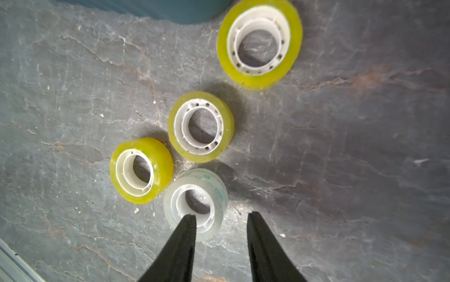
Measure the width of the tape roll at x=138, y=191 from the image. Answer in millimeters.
About 52 mm

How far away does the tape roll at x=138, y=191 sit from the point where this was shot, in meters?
About 0.128 m

